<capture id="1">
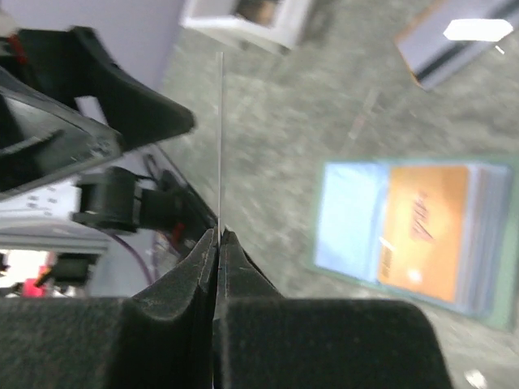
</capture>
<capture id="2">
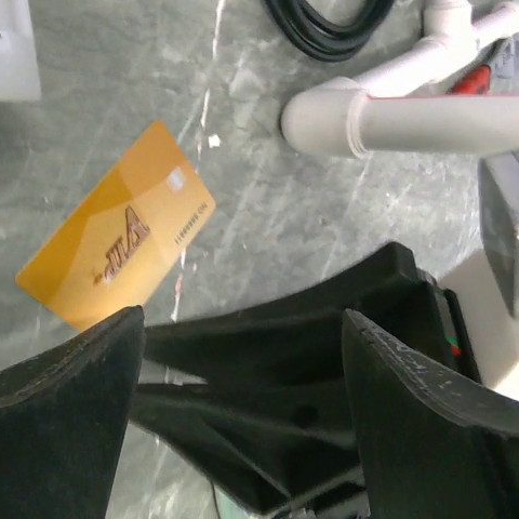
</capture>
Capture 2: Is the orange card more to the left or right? Left
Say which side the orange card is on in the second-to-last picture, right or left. Right
